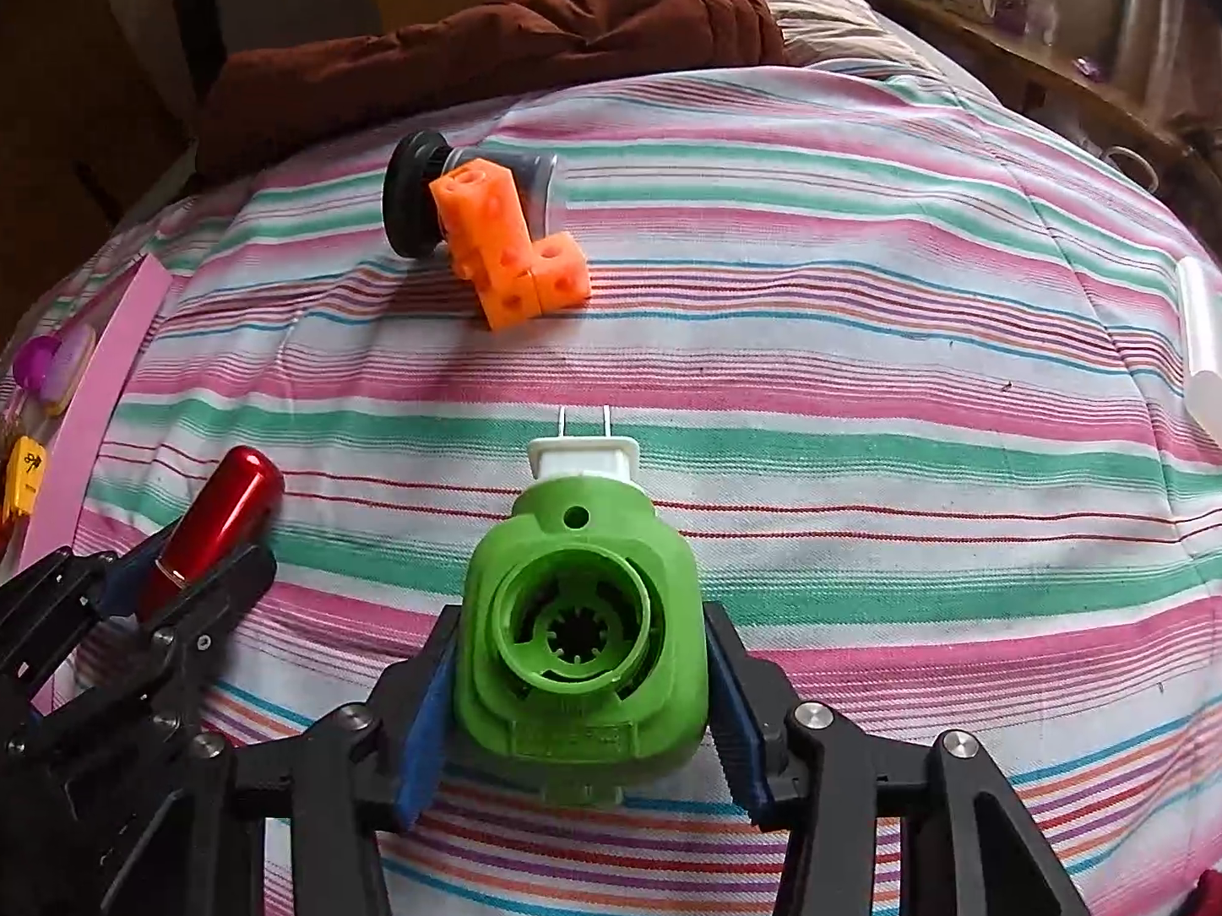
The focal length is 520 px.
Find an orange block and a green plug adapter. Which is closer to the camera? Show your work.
Orange block: at (557, 271), depth: about 17.0 cm
Green plug adapter: at (581, 653), depth: about 9.2 cm
Comparison: 9.2 < 17.0
Answer: green plug adapter
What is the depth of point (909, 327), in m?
0.157
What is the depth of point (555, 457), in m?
0.124
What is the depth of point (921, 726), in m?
0.097
